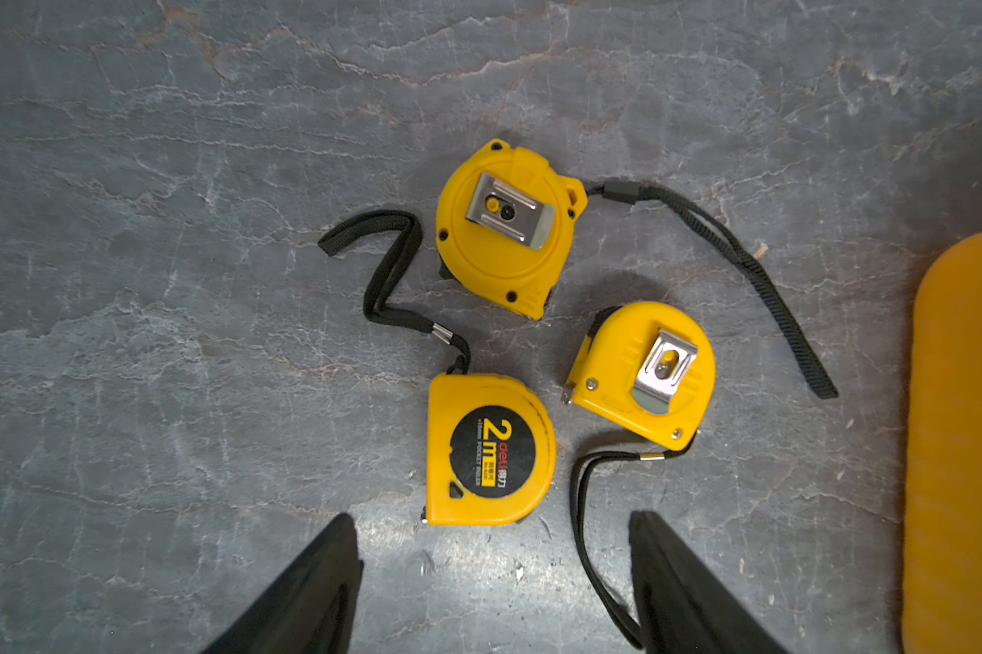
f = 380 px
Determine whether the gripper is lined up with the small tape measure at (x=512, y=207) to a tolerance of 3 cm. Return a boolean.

False

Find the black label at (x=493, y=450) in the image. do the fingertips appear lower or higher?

Lower.

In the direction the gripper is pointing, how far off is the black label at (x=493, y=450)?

5.6 cm.

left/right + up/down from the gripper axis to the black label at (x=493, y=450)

Right: 0.2 cm, then down: 2.6 cm.

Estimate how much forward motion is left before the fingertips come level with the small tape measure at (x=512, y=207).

9.6 cm.

